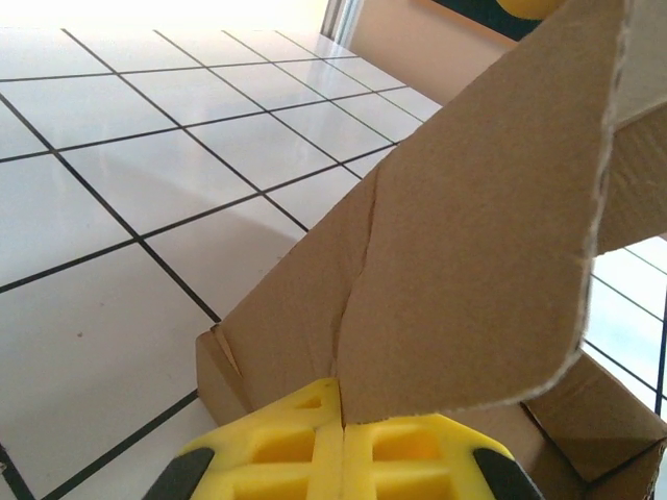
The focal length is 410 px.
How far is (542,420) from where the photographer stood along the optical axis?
0.22 metres

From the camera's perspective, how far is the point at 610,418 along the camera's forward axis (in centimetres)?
19.7

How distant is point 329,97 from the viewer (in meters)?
0.49

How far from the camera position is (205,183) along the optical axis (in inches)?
11.81

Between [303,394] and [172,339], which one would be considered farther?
[172,339]

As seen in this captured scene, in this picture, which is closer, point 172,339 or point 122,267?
point 172,339

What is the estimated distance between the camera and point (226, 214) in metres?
0.28

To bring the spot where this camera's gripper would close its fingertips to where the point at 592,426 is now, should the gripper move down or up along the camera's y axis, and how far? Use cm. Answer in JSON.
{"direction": "down", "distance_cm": 5.2}

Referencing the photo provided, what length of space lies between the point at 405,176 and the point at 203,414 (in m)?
0.15

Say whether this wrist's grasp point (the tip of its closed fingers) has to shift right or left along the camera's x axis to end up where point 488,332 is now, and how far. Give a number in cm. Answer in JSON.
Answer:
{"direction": "right", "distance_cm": 1.9}

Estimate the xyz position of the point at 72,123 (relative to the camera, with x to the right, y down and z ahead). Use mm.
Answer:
(-193, -96, 304)

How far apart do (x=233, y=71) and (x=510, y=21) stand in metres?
0.38

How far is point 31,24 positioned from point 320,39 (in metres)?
0.40

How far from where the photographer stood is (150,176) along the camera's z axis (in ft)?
0.94

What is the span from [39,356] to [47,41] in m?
0.34

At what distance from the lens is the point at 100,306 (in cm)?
20.4

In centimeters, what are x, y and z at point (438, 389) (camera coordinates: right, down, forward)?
(1.5, 1.9, 5.7)

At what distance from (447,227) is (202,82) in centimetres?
42.2

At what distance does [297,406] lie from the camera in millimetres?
78

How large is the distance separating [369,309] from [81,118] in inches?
12.98

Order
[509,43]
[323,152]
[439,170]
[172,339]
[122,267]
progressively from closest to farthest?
[439,170]
[172,339]
[122,267]
[323,152]
[509,43]

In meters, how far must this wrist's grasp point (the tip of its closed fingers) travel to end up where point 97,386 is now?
0.13

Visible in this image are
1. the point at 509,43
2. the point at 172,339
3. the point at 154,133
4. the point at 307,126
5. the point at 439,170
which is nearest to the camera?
the point at 439,170

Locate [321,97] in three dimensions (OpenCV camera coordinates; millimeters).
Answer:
(-12, -182, 484)

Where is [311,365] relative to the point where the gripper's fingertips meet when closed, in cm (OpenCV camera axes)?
(-0.7, -0.5, 1.4)

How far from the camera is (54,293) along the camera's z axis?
201 millimetres
